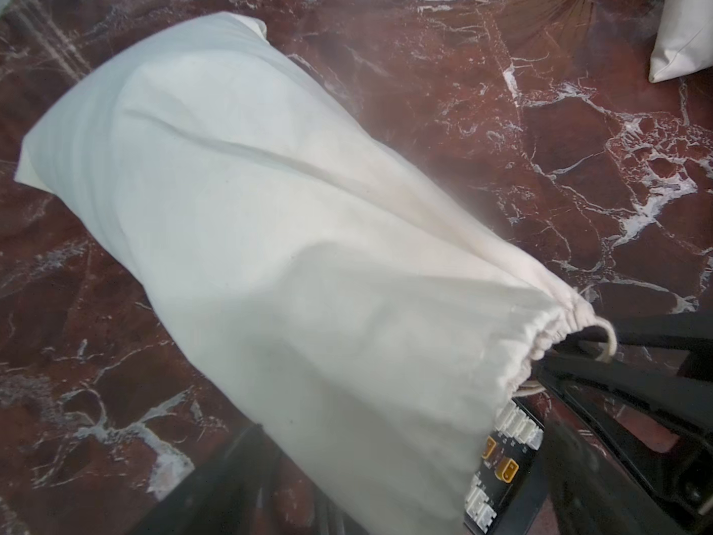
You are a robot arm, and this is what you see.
Query: Is the small circuit board at (500, 461) at a distance of less than 29 centimeters from the tips of the gripper fingers?
Result: Yes.
